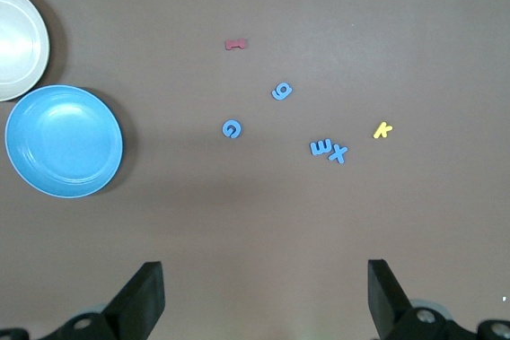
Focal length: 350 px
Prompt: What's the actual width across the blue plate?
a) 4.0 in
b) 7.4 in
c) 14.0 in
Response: b) 7.4 in

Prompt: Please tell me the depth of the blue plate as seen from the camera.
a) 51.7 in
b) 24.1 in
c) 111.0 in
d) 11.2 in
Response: b) 24.1 in

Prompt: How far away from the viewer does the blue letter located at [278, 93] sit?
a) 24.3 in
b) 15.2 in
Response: a) 24.3 in

